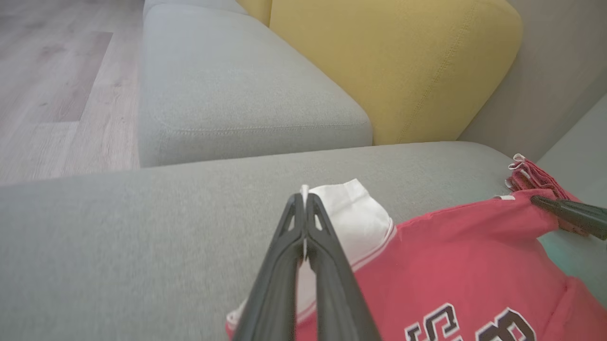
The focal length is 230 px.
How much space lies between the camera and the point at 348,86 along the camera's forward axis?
77.5 cm

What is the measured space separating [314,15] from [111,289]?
3.470ft

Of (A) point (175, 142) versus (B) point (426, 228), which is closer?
(B) point (426, 228)

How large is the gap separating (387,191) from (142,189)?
12.52 inches

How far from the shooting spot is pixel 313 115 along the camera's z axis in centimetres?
54.7

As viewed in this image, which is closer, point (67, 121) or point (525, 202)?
point (525, 202)

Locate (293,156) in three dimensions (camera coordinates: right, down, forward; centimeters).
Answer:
(-1.7, -4.0, 38.0)

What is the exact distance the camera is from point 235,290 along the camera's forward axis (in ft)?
0.642

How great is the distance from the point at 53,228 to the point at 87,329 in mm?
114

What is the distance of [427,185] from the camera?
1.227 feet

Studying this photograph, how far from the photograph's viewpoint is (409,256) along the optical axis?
0.258 meters

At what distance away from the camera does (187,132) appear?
42.4cm

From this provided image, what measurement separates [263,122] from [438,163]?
1.180ft

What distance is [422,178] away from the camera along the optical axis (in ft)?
1.273

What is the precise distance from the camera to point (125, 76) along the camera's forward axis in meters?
1.177

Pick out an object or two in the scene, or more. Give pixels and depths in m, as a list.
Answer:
- yellow cushion [393, 62]: 0.615 m

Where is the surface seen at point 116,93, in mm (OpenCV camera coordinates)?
(-871, -407, 1044)

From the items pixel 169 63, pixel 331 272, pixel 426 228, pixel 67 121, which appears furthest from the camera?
pixel 67 121
